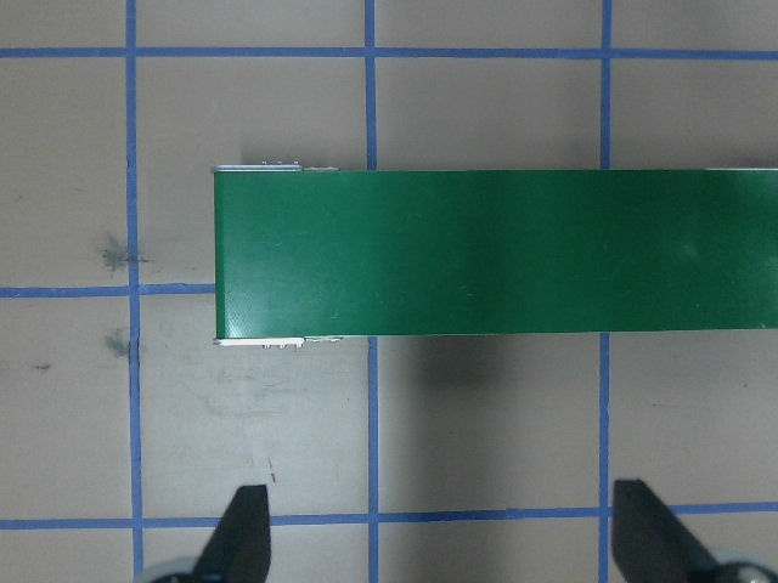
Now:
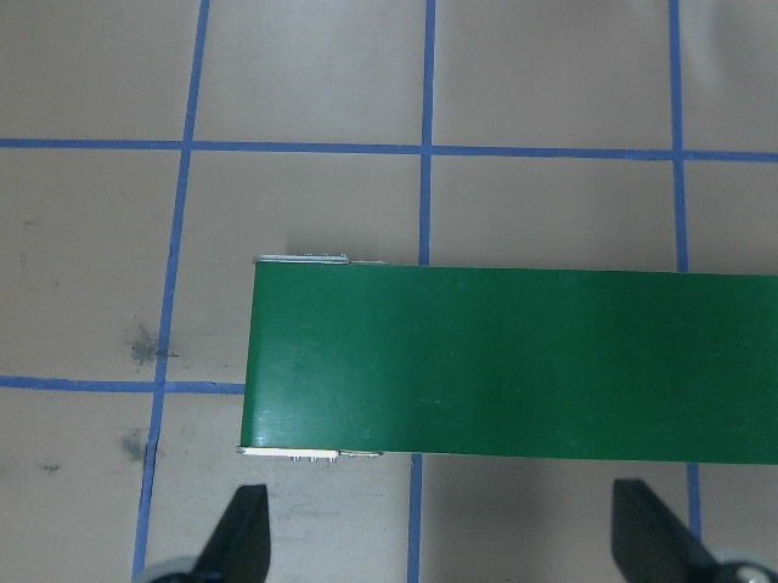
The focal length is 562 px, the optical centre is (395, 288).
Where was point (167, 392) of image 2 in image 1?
[142, 295]
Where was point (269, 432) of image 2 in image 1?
[241, 325]
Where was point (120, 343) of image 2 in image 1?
[91, 251]
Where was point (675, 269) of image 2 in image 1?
[599, 163]
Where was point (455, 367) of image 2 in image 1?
[402, 261]
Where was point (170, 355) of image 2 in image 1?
[141, 260]
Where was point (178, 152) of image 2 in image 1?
[122, 59]
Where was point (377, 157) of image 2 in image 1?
[322, 60]
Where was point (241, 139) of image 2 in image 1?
[185, 44]
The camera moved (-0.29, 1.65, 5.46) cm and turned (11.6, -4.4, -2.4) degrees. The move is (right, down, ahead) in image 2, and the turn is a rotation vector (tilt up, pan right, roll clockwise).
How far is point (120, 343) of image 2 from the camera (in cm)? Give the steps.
Same point in image 1: (91, 251)
Lens distortion: small
Corrected for the turn = (91, 251) rotated by (-11.6, 4.4, 2.4) degrees = (143, 353)
Shift in x = 143 − 120 = 23 px
Pixels from centre = 143 − 395 = -252 px
Depth = (focal length × move right − pixels from centre × move ahead) ÷ shift = (562 × (-0.29) − (-252) × 5.46) ÷ 23 = (-162.98 − (-1375.92)) ÷ 23 = 1212.94 ÷ 23 = 52.7 cm
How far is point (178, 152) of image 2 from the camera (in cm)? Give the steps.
Same point in image 1: (122, 59)
Lens distortion: small
Corrected for the turn = (122, 59) rotated by (-11.6, 4.4, 2.4) degrees = (194, 179)
Shift in y = 179 − 152 = 27 px
Pixels from centre = 179 − 288 = -109 px
Depth = (focal length × move down − pixels from centre × move ahead) ÷ shift = (562 × 1.65 − (-109) × 5.46) ÷ 27 = (927.3 − (-595.14)) ÷ 27 = 1522.44 ÷ 27 = 56.4 cm
